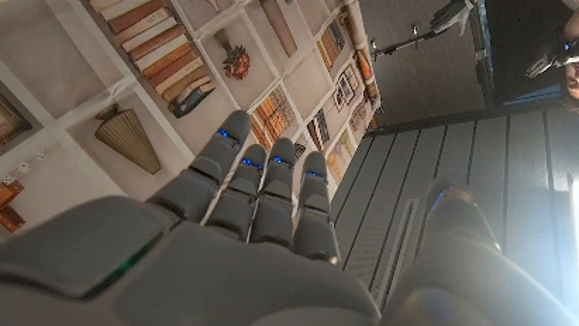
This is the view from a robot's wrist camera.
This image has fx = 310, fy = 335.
Depth comparison of the spot at 72,27 and the spot at 519,194: the farther is the spot at 519,194.
The depth of the spot at 467,168 is one hundred ninety-one centimetres.
The spot at 368,243 has a depth from the camera of one hundred seventy-eight centimetres.
In this image, the depth of the spot at 451,160 is roughly two hundred four centimetres.
The estimated distance from the spot at 519,194 to the spot at 368,243 is eighty-six centimetres.
The spot at 186,71 is at a depth of seventy centimetres.
The depth at the spot at 552,14 is one hundred seventy-four centimetres.
